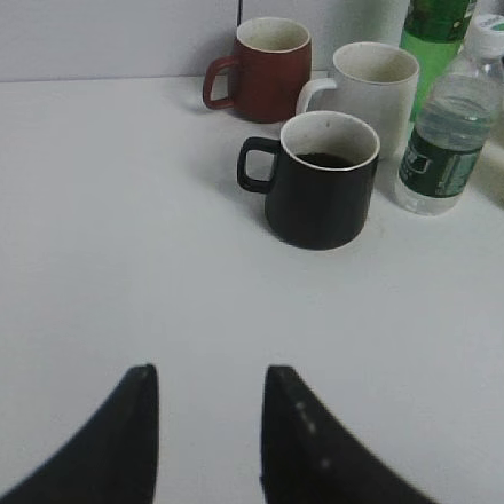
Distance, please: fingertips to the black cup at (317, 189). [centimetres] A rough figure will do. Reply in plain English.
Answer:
I estimate 35 centimetres.
